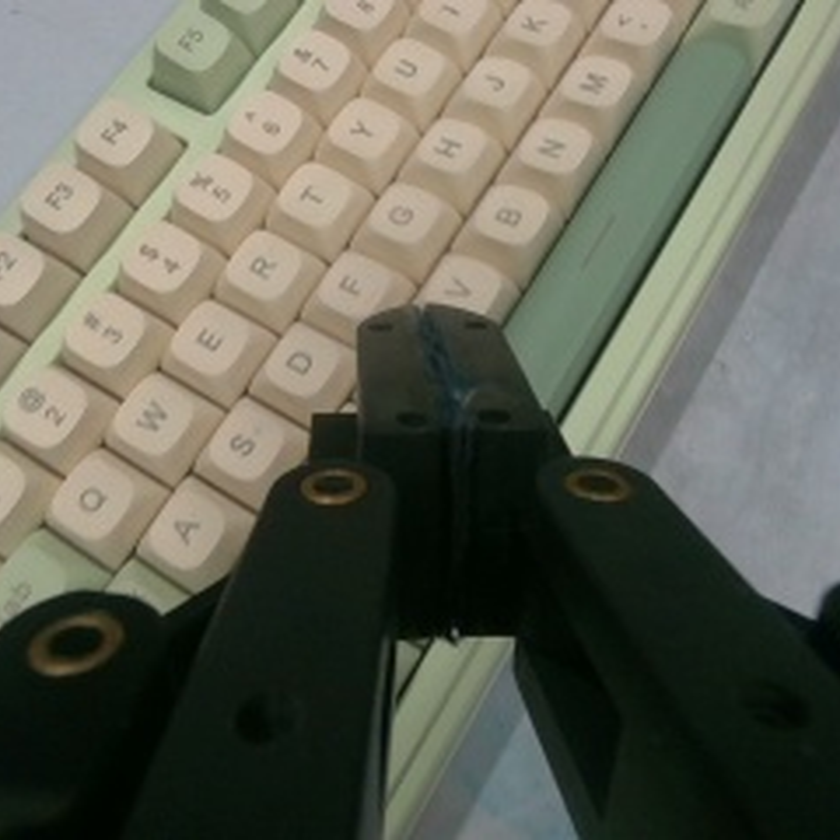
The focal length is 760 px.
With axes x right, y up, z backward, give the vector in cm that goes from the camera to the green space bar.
(4.6, 3.8, -14.9)

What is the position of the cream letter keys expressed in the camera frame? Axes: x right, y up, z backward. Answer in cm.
(-3.2, 1.4, -14.9)

